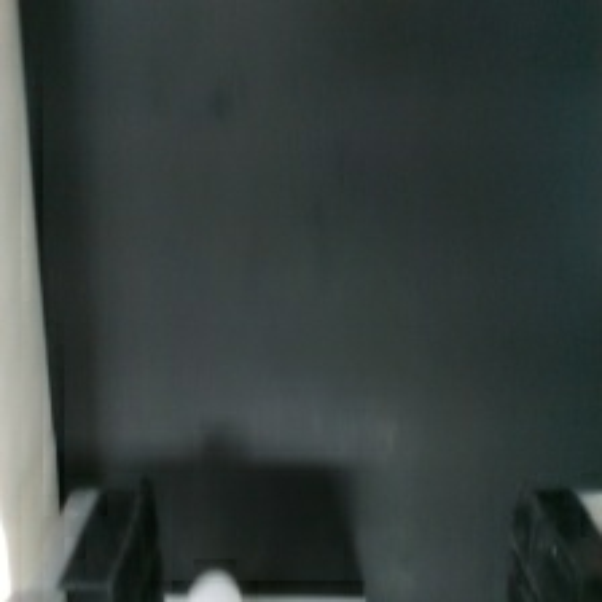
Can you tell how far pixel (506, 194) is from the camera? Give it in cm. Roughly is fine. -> 14 cm
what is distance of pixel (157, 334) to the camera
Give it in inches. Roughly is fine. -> 6 in
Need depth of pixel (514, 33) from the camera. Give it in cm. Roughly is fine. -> 14 cm
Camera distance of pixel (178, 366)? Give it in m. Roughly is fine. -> 0.15 m
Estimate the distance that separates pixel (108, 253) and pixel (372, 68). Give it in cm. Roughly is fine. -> 9 cm
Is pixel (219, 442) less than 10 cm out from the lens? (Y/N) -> N
